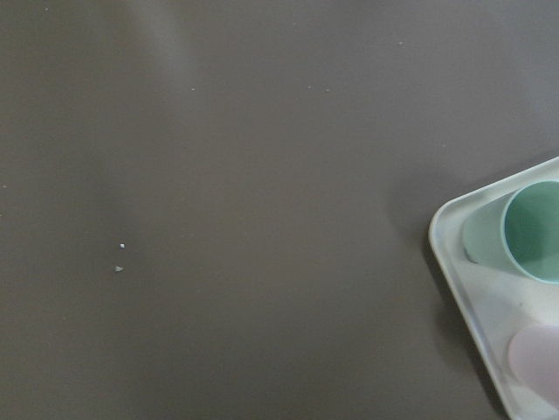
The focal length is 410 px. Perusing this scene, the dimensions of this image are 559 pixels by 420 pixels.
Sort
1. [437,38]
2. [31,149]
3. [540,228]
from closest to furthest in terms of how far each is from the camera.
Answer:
[540,228] < [31,149] < [437,38]

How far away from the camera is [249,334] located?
35.7 centimetres

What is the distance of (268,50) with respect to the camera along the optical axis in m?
0.387

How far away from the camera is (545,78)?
39.4cm

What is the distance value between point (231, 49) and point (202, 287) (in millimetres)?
224

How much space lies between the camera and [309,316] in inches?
14.20

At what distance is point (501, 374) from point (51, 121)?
1.531 feet

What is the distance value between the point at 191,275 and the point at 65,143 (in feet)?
0.550

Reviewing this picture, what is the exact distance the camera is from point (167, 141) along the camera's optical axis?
374 mm

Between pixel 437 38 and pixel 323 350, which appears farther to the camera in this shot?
pixel 437 38

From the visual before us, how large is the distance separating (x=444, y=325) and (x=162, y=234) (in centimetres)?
26.5

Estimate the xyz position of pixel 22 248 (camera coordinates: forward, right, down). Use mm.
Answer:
(359, -228, 32)

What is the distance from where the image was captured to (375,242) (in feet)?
1.214

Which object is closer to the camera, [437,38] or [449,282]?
[449,282]

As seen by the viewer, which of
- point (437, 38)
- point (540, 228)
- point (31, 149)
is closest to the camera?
point (540, 228)

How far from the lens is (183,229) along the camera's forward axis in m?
0.366

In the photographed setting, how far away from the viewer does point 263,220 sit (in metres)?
0.369

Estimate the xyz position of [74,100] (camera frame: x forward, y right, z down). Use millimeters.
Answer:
(375, -190, -104)

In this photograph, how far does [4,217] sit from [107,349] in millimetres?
150

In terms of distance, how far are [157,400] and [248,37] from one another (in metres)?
0.339

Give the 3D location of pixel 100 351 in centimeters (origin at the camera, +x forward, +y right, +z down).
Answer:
(35.2, -15.6, 12.0)

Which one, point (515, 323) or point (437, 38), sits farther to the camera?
point (437, 38)

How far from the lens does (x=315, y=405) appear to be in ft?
1.157
